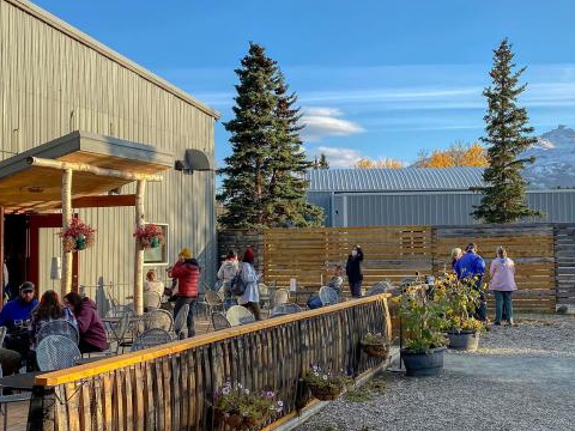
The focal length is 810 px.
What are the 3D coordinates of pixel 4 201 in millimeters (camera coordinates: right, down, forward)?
(-4556, -219, 13284)

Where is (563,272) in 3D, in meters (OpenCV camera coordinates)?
(6.60, 1.36, 18.95)

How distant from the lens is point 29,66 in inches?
585

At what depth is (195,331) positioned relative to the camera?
13.2m

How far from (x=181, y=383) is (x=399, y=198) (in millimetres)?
33863

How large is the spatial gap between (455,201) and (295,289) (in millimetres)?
20406

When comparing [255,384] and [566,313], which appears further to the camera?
[566,313]

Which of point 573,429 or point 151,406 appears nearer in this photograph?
point 151,406

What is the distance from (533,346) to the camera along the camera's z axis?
43.7 ft

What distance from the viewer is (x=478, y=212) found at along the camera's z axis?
2856cm

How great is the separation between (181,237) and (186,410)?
14.9 metres

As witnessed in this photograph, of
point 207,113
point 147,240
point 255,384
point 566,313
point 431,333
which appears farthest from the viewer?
point 207,113

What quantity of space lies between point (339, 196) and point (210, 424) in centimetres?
3339

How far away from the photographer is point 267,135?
3021 cm

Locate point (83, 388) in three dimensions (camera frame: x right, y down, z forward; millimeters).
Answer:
(-1110, 945, 4457)

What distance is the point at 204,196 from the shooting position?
21919 millimetres

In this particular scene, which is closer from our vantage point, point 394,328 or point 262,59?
point 394,328

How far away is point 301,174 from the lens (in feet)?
133

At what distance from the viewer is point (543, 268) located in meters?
19.1

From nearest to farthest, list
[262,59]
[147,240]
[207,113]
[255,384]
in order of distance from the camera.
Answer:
[255,384]
[147,240]
[207,113]
[262,59]

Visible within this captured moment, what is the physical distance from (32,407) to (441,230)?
55.8 feet

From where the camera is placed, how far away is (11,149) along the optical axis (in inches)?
566

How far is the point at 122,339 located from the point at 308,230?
442 inches
